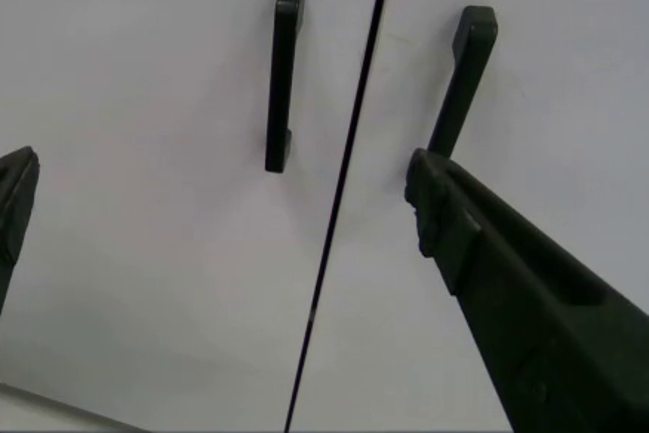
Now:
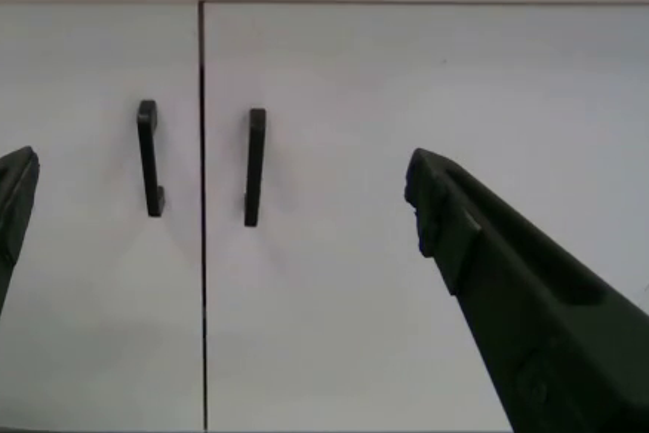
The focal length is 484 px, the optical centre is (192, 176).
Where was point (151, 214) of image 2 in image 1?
[269, 167]
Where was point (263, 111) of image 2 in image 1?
[489, 11]
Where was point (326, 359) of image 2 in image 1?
[464, 401]
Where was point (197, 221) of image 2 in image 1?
[330, 188]
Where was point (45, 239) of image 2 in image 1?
[117, 191]
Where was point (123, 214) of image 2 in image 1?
[226, 166]
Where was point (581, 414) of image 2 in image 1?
on the gripper
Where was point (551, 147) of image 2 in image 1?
out of view
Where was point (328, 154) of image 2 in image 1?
[576, 98]
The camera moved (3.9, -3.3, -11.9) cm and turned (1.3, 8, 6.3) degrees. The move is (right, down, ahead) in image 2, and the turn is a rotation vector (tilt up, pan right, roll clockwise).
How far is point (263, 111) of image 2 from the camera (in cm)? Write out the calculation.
Match in image 1: (489, 11)
Lens distortion: small
Without the rotation = (489, 11) rotated by (-1.3, -8, -6.3) degrees = (384, 8)
Shift in x = 384 - 263 = 121 px
Pixels from centre = 384 - 192 = 192 px
Depth = (focal length · move right - pixels from centre · move ahead) / shift = (484 · 3.9 - 192 · (-11.9)) / 121 = (1887.6 - (-2284.8)) / 121 = 4172.4 / 121 = 34.5 cm
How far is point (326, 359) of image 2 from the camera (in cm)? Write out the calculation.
Match in image 1: (464, 401)
Lens distortion: small
Without the rotation = (464, 401) rotated by (-1.3, -8, -6.3) degrees = (405, 373)
Shift in x = 405 - 326 = 79 px
Pixels from centre = 405 - 192 = 213 px
Depth = (focal length · move right - pixels from centre · move ahead) / shift = (484 · 3.9 - 213 · (-11.9)) / 79 = (1887.6 - (-2534.7)) / 79 = 4422.3 / 79 = 56.0 cm
